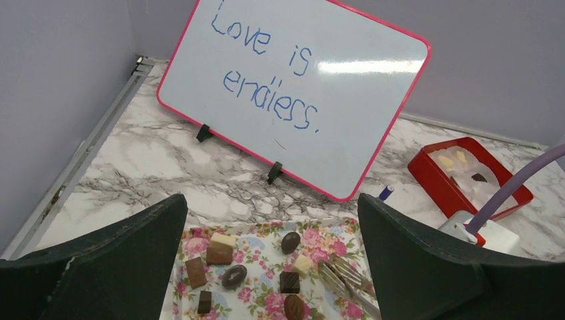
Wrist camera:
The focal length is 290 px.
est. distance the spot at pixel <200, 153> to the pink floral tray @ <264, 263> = 9.2 in
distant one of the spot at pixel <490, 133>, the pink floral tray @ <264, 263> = The spot at pixel <490, 133>
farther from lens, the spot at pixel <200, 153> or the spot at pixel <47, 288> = The spot at pixel <200, 153>
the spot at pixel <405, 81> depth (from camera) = 18.3 in
